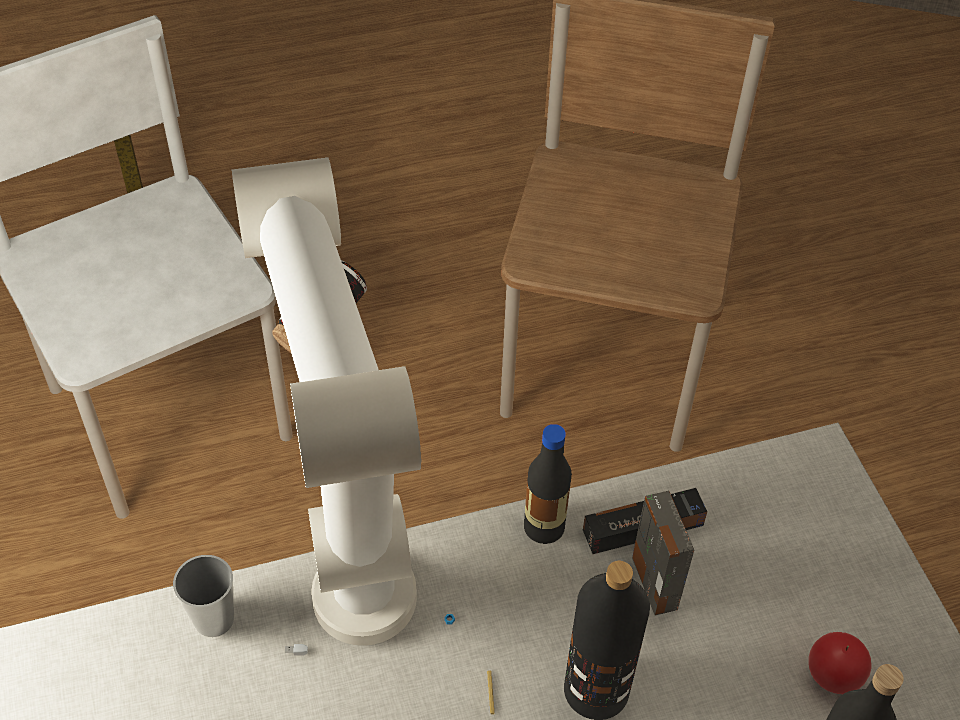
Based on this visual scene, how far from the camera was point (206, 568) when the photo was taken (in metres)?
1.816

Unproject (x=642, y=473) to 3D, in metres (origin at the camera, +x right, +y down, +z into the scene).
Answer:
(0.244, 0.170, 2.024)

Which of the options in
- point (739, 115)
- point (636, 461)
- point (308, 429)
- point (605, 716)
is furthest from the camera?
point (636, 461)

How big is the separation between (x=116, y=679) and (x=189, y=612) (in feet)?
0.457

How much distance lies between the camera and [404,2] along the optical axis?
3915 millimetres

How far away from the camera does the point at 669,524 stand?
1776 mm

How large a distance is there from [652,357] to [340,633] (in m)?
1.458

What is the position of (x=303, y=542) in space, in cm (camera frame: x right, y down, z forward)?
(-36.3, 37.6, 277.6)

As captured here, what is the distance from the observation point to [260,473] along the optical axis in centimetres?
288.0

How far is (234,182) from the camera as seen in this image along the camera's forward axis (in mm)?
1618

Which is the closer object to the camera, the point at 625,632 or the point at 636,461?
the point at 625,632

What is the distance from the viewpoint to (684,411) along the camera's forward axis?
282.3 centimetres

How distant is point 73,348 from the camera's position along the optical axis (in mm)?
2495

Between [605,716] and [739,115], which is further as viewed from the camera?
[739,115]

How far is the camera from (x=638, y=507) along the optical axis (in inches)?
76.31

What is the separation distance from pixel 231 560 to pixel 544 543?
1012 mm

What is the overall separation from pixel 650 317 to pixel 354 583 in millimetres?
1596
